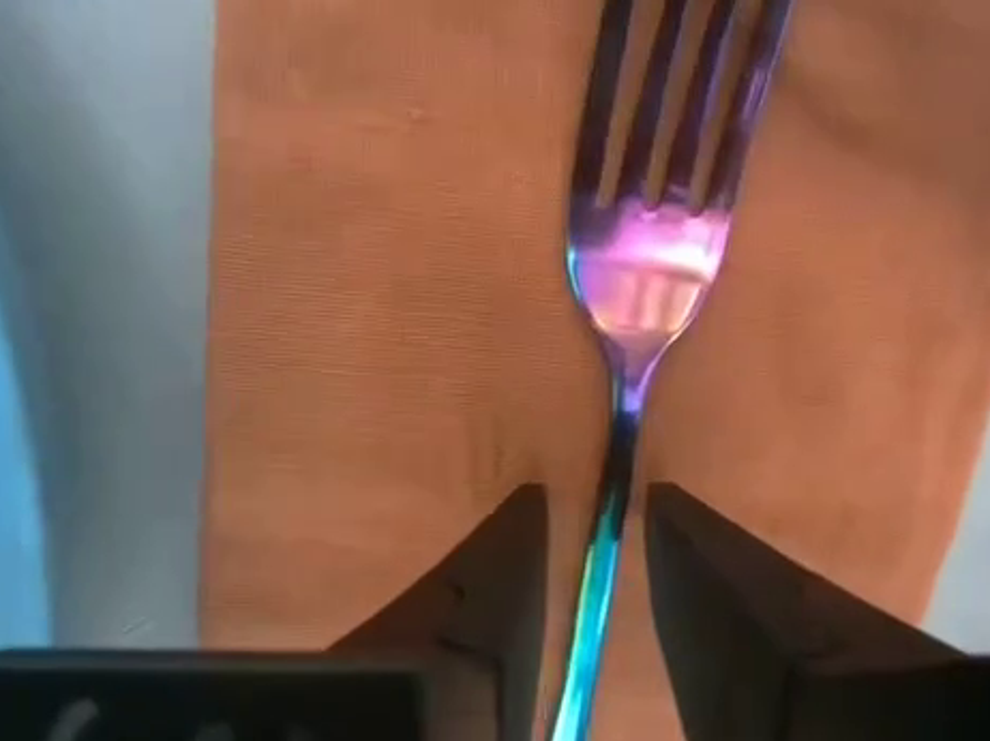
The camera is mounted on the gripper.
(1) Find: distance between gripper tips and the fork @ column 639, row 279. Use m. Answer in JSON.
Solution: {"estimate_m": 0.04}
